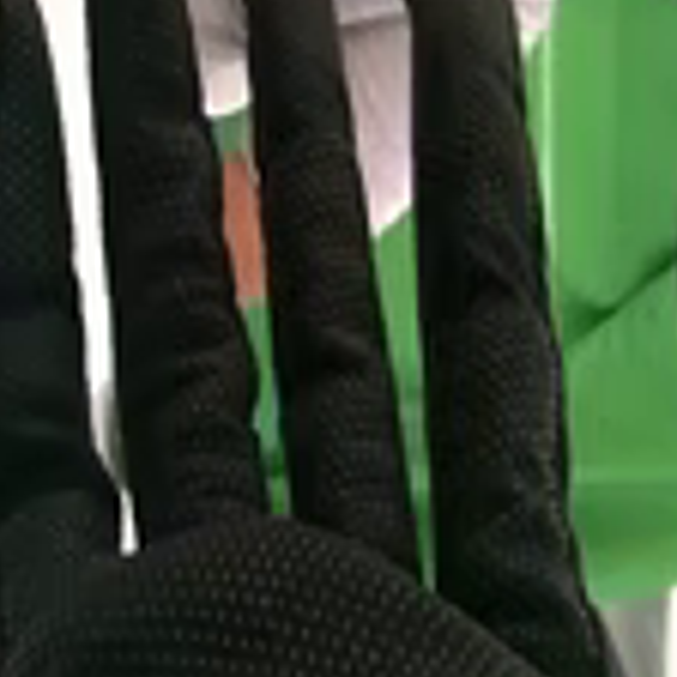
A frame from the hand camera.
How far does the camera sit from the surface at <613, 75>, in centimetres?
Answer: Approx. 133 centimetres.
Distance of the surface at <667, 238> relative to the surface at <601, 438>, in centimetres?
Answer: Approx. 25 centimetres.
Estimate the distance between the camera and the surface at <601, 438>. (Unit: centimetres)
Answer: Approx. 141 centimetres.
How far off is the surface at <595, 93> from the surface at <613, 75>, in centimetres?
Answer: Approx. 4 centimetres.
